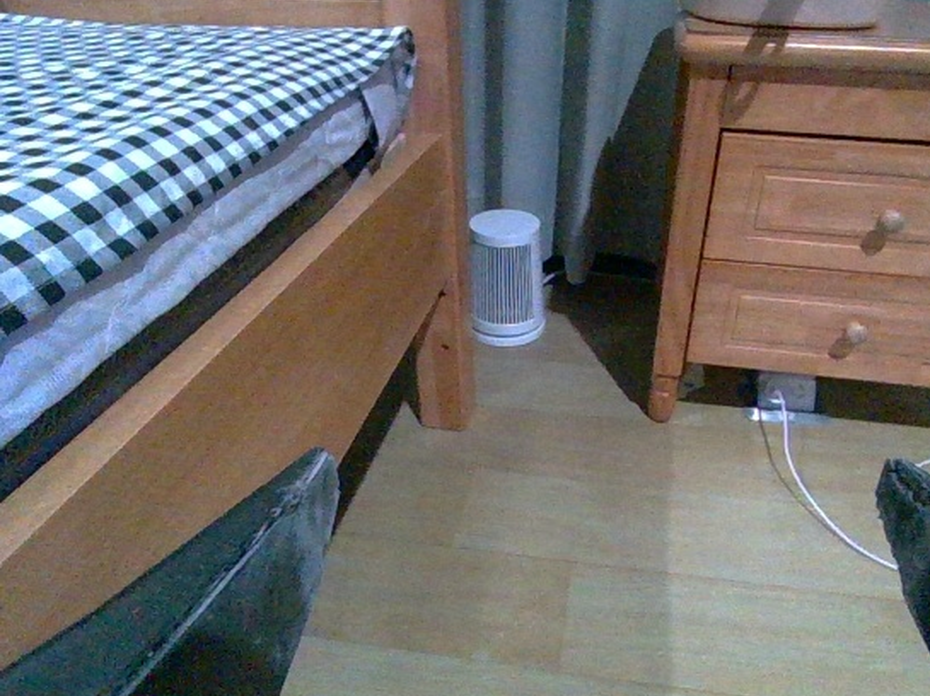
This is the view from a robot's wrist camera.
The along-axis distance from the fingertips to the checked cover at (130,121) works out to 10.2 inches.
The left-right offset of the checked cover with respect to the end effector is 8.3 inches left.
